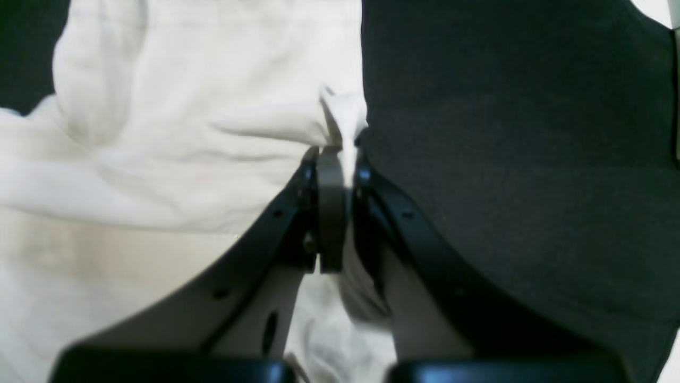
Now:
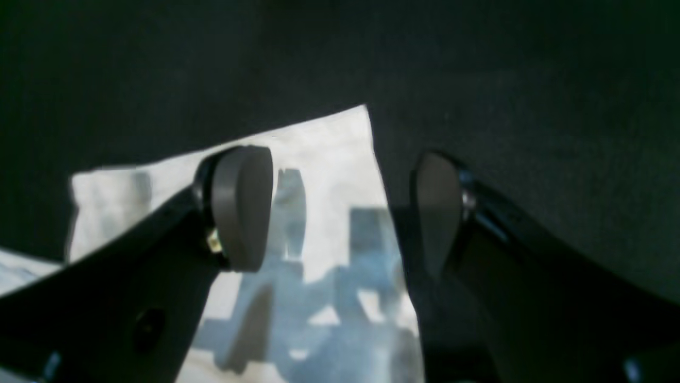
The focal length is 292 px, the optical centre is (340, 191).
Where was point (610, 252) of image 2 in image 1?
[486, 247]
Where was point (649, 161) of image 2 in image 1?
[510, 184]
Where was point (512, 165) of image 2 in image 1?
[423, 185]
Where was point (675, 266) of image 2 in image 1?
[526, 255]
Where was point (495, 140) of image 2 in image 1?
[412, 166]
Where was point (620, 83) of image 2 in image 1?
[492, 129]
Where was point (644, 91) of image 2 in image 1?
[506, 135]
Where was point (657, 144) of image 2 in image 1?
[515, 172]
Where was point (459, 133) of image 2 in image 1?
[386, 161]
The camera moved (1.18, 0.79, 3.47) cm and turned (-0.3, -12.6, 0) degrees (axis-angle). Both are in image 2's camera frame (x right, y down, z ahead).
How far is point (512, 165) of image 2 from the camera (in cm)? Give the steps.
Match in image 1: (423, 185)
Lens distortion: small
Corrected for the turn = (423, 185) rotated by (0.3, 12.6, 0) degrees = (498, 183)
Disparity in y = 183 - 165 = 18 px
Pixels from centre = 183 - 191 = -8 px
Depth = (focal length * move down - pixels from centre * move ahead) / disparity = (292 * 0.79 - (-8) * 3.47) / 18 = (230.68 - (-27.76)) / 18 = 258.44 / 18 = 14.4 cm
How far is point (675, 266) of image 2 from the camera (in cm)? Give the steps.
Match in image 1: (526, 255)
Lens distortion: too large to triangulate
Depth: about 13.5 cm
